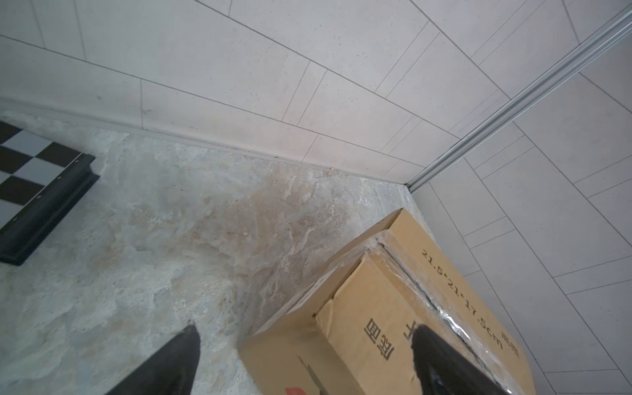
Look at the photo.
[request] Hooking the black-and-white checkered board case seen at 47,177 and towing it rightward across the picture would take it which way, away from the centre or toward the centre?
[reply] toward the centre
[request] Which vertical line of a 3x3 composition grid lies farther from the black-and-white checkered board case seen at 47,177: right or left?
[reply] right
